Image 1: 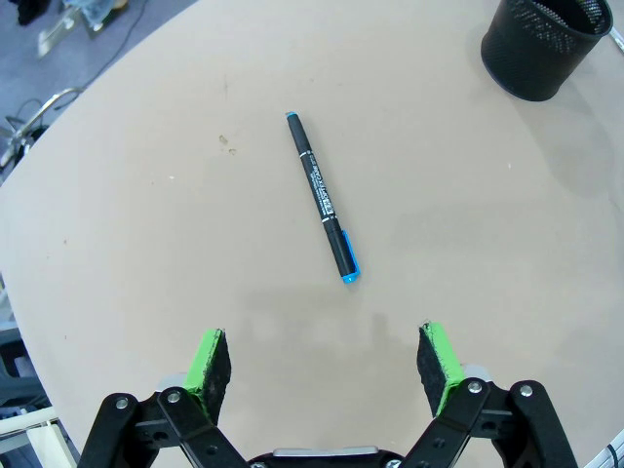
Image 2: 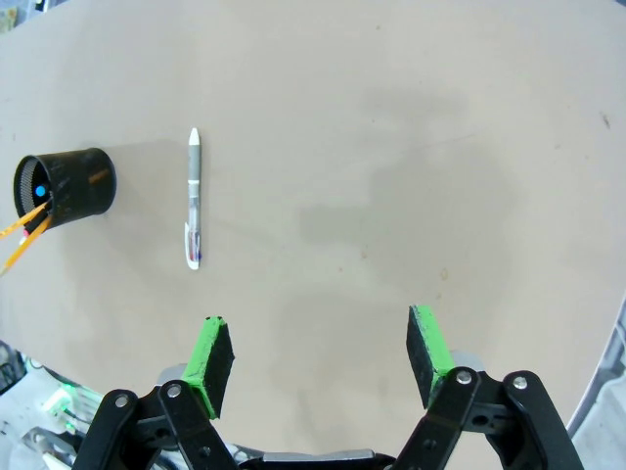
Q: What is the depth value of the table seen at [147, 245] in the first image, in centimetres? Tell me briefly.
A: Depth: 27.3 centimeters.
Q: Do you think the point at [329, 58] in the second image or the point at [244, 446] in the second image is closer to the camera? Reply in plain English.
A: The point at [329, 58] in the second image, by the look of it.
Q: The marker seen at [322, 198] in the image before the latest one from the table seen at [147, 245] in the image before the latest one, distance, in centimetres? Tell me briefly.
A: roughly 15.0 centimeters
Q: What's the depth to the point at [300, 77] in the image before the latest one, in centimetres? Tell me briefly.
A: Roughly 26.8 centimeters.
